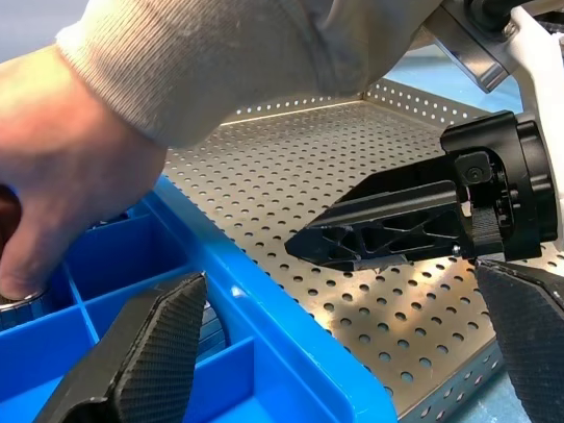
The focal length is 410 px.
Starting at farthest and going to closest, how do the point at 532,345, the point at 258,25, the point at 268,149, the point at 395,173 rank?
the point at 268,149 > the point at 395,173 > the point at 258,25 > the point at 532,345

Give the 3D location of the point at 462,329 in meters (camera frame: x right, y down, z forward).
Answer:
(0.109, 0.072, 0.240)

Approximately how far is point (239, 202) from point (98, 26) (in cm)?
24.1

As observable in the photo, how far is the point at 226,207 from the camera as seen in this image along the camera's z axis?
0.360 metres

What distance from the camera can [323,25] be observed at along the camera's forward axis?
0.451 ft

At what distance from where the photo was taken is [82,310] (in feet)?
0.583

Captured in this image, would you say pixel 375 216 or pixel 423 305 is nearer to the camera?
pixel 375 216

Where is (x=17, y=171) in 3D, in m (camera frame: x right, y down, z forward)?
(-0.094, -0.014, 0.150)

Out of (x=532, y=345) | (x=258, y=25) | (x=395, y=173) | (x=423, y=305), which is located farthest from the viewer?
(x=423, y=305)

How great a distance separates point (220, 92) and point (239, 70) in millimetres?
11

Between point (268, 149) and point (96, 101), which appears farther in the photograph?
point (268, 149)

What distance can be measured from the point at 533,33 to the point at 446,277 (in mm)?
183

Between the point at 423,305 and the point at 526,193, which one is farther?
the point at 423,305

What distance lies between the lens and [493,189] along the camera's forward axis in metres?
0.149

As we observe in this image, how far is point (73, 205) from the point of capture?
165 mm

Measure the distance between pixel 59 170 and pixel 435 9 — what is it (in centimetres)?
14.9

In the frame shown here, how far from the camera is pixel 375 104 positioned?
0.651 meters

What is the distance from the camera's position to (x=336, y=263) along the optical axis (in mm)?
185

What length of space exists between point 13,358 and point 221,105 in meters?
0.138

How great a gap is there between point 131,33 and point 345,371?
0.410 feet

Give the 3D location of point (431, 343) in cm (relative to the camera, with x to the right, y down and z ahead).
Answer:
(8.7, 7.6, 23.0)

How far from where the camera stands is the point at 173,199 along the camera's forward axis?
209mm

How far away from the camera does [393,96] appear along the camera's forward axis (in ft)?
2.066
